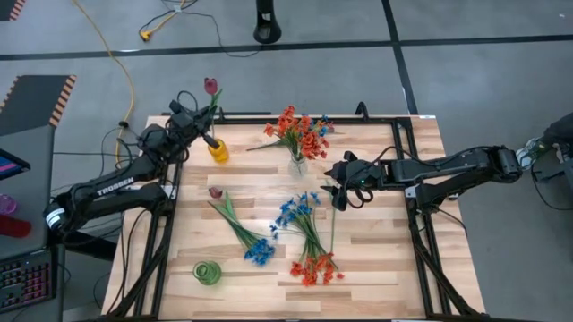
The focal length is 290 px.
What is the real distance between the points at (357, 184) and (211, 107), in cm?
47.9
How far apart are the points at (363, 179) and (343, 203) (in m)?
0.136
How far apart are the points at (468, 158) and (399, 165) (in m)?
0.155
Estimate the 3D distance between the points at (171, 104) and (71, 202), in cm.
36.7
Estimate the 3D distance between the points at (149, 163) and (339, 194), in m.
0.544
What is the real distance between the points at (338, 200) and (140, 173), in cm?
55.7
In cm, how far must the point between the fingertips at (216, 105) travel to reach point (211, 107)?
1.7
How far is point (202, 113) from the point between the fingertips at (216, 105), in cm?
4.7
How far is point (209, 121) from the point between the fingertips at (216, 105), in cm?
5.3
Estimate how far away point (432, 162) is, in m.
0.718
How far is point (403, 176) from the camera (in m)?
0.730
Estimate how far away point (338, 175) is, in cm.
79.6
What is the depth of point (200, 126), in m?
0.818
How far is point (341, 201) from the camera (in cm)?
82.6
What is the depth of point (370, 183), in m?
0.751
